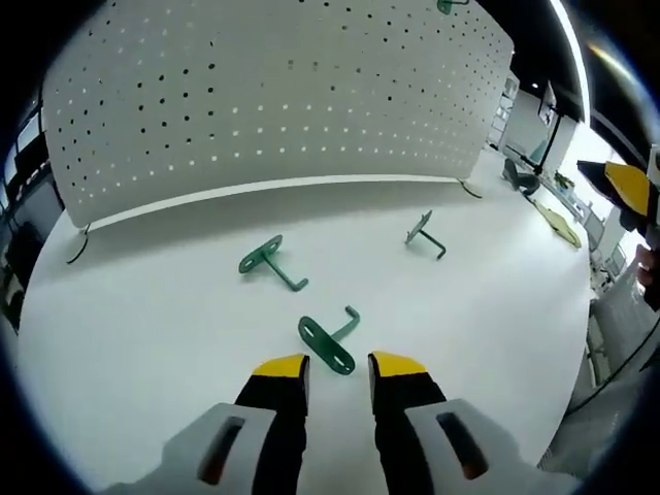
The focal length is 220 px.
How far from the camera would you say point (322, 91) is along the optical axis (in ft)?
0.614

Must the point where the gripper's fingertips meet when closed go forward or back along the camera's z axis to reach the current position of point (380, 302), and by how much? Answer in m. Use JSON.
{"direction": "forward", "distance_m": 0.041}

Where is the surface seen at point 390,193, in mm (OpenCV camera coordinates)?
(77, -83, 291)

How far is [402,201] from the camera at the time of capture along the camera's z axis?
0.923 ft

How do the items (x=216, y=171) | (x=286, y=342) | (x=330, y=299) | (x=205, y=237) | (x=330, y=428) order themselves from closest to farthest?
1. (x=330, y=428)
2. (x=286, y=342)
3. (x=330, y=299)
4. (x=205, y=237)
5. (x=216, y=171)

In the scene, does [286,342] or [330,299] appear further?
[330,299]

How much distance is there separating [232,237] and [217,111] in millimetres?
130

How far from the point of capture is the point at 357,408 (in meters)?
0.107

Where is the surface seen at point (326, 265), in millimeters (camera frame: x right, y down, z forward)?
(-7, 11, 183)

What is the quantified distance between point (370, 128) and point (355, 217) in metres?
0.121

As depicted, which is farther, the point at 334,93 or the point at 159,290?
the point at 334,93

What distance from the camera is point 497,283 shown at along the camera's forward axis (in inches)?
7.96

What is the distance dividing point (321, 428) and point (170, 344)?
0.113 m

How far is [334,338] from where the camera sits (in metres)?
0.136

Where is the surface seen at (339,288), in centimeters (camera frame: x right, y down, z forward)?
(0.4, 2.8, 16.9)

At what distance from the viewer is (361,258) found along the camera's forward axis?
0.640ft

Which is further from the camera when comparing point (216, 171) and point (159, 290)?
point (216, 171)

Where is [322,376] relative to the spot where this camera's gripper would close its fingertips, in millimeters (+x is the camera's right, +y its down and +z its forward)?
(-5, 26, -5)

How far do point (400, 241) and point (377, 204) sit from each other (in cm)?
6.6

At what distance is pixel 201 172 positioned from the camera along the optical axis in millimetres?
199

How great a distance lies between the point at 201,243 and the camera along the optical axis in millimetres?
175

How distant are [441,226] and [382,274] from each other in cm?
13.2

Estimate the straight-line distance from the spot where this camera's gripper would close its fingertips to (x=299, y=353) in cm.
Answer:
2.5

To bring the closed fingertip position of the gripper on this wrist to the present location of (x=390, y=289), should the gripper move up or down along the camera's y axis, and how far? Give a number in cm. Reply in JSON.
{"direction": "up", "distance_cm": 2.0}

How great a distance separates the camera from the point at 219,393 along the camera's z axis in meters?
0.098

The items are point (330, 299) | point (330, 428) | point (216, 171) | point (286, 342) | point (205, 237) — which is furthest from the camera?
point (216, 171)

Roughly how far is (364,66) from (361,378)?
0.961 ft
